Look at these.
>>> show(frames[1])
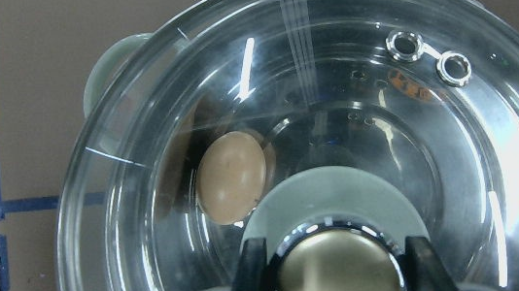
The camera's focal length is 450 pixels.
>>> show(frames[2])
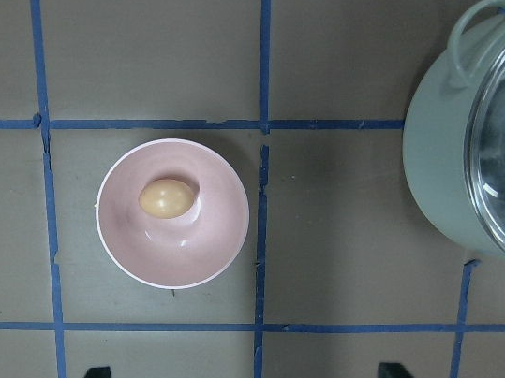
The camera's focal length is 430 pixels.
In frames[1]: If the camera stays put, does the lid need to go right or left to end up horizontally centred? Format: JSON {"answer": "left"}
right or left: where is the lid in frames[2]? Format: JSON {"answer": "right"}
